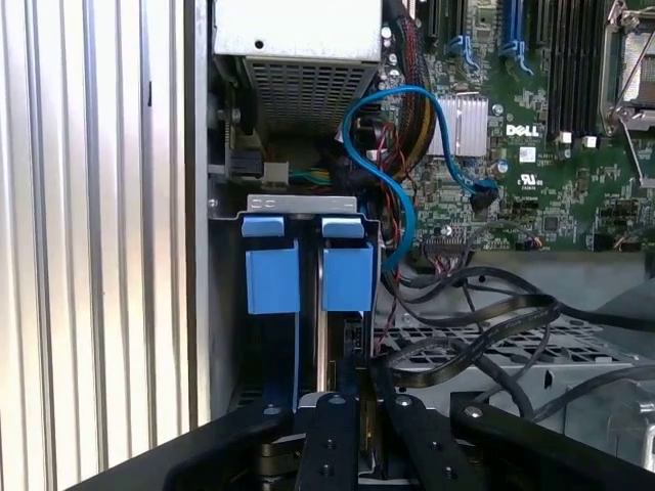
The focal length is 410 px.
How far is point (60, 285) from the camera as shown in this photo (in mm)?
301

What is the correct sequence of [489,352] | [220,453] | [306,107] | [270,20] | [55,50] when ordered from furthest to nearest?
1. [55,50]
2. [489,352]
3. [306,107]
4. [270,20]
5. [220,453]

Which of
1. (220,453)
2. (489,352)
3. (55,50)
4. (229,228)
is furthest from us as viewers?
(55,50)

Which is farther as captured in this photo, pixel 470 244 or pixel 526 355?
pixel 470 244

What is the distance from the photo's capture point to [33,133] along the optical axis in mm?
291

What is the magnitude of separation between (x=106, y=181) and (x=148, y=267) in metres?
0.071

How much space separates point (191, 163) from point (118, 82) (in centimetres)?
20.2

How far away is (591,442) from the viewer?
0.734 feet

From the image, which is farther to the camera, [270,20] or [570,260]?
[570,260]

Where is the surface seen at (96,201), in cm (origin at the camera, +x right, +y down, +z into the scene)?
(-17.1, -3.7, 30.0)

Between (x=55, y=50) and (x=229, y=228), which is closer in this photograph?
(x=229, y=228)

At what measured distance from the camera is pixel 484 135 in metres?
0.301

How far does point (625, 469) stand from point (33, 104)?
37.4 centimetres

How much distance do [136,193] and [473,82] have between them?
0.871ft

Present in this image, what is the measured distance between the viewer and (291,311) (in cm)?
16.7

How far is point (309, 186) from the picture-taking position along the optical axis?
0.786 feet

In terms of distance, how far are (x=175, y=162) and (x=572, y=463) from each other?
0.299m

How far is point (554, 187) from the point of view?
316mm

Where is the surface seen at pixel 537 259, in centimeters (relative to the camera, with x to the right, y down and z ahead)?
(17.4, 0.7, 33.3)

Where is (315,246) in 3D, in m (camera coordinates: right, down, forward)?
(-0.005, -0.002, 0.175)

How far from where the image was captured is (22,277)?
29.8 centimetres

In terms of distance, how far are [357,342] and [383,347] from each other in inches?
3.95

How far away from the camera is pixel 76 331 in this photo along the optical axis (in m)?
0.305
